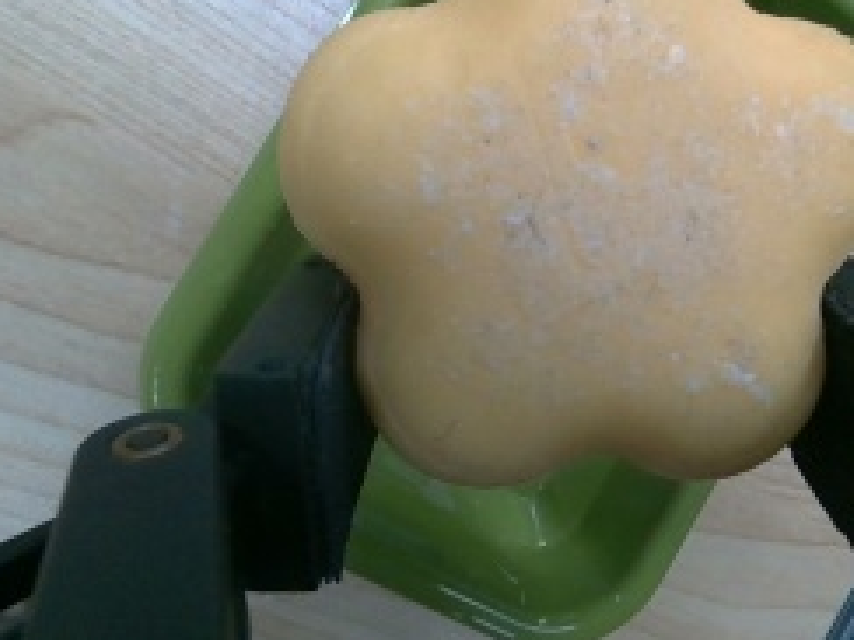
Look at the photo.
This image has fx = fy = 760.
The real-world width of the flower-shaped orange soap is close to 5.9 cm.
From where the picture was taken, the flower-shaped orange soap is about 6.9 cm away.
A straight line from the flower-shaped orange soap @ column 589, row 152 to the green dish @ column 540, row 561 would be 9.9 cm long.
